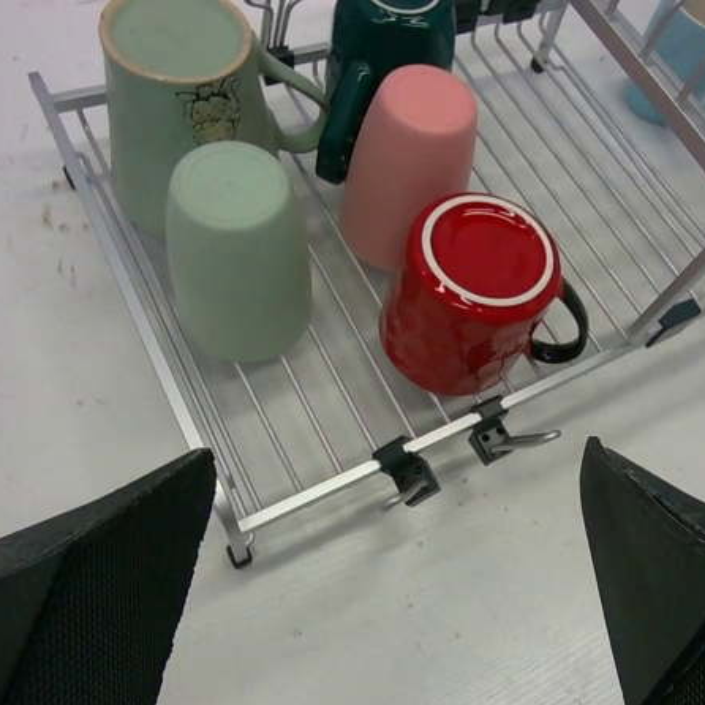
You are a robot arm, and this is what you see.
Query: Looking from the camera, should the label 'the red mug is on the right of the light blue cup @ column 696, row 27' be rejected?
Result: yes
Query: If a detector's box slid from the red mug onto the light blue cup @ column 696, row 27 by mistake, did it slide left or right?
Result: right
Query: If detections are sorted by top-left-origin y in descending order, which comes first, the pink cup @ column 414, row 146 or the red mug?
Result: the red mug
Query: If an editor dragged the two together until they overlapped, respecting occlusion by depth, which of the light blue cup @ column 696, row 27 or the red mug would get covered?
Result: the light blue cup
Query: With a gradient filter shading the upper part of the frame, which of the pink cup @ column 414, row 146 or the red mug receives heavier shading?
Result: the pink cup
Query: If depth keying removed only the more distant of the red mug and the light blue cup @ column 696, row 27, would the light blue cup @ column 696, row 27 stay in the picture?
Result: no
